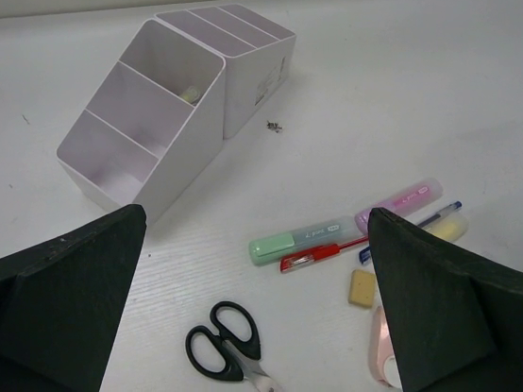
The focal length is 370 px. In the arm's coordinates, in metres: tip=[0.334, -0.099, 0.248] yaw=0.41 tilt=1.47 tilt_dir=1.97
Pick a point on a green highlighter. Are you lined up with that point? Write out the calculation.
Green highlighter: at (268, 249)
Where the gripper would land, going straight down: (236, 325)
Gap right in the picture: about 0.028 m
Gap up in the picture: about 0.069 m
Picture right, in the arm's axes = (cos(yaw), sin(yaw)) = (cos(0.41), sin(0.41)) = (0.917, 0.399)
Picture up, in the arm's axes = (-sin(yaw), cos(yaw)) = (-0.399, 0.917)
Move = gap right * picture right + gap up * picture up = 0.028 * (0.917, 0.399) + 0.069 * (-0.399, 0.917) = (-0.002, 0.074) m
New position = tip + move = (0.334, -0.099) + (-0.002, 0.074) = (0.332, -0.025) m
Distance to move = sqrt((-0.002)^2 + 0.074^2) = 0.074 m
Lined up (within 0.02 m)? 0.074 >= 0.02, so no
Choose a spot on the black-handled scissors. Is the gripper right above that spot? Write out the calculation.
Black-handled scissors: at (241, 354)
Where the gripper would land, going straight down: (236, 325)
Gap right in the picture: about 0.006 m
Gap up in the picture: about -0.024 m
Picture right, in the arm's axes = (cos(yaw), sin(yaw)) = (cos(0.41), sin(0.41)) = (0.917, 0.399)
Picture up, in the arm's axes = (-sin(yaw), cos(yaw)) = (-0.399, 0.917)
Move = gap right * picture right + gap up * picture up = 0.006 * (0.917, 0.399) + (-0.024) * (-0.399, 0.917) = (0.015, -0.020) m
New position = tip + move = (0.334, -0.099) + (0.015, -0.020) = (0.349, -0.119) m
Distance to move = sqrt(0.015^2 + (-0.020)^2) = 0.025 m
Lined up (within 0.02 m)? 0.025 >= 0.02, so no
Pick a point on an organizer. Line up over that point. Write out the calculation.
Organizer: at (151, 127)
Where the gripper would land, going straight down: (236, 325)
Gap right in the picture: about -0.104 m
Gap up in the picture: about 0.196 m
Picture right, in the arm's axes = (cos(yaw), sin(yaw)) = (cos(0.41), sin(0.41)) = (0.917, 0.399)
Picture up, in the arm's axes = (-sin(yaw), cos(yaw)) = (-0.399, 0.917)
Move = gap right * picture right + gap up * picture up = -0.104 * (0.917, 0.399) + 0.196 * (-0.399, 0.917) = (-0.174, 0.138) m
New position = tip + move = (0.334, -0.099) + (-0.174, 0.138) = (0.160, 0.039) m
Distance to move = sqrt((-0.174)^2 + 0.138^2) = 0.222 m
Lined up before moving (within 0.02 m)? 0.222 >= 0.02, so no
